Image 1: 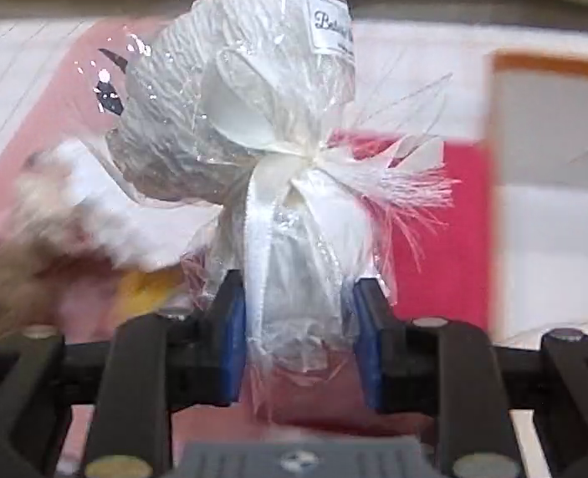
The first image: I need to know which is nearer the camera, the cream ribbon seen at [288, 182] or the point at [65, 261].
the cream ribbon seen at [288, 182]

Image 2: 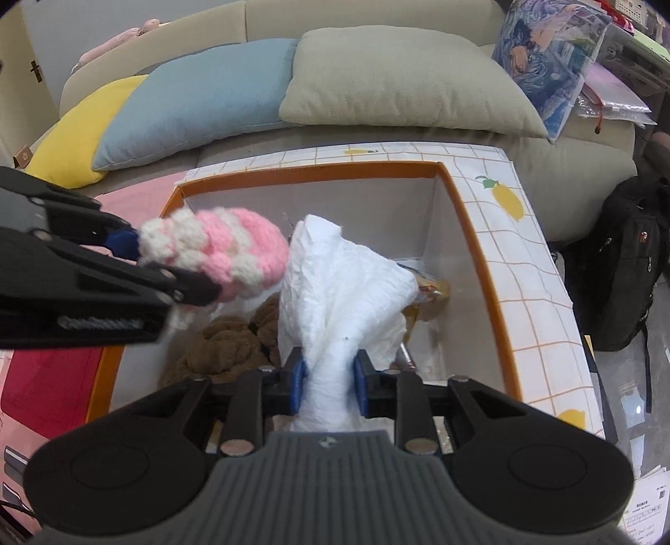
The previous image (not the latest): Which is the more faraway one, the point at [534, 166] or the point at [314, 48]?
the point at [534, 166]

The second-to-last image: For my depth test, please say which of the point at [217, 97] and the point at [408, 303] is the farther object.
the point at [408, 303]

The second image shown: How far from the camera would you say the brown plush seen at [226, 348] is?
approximately 194 mm

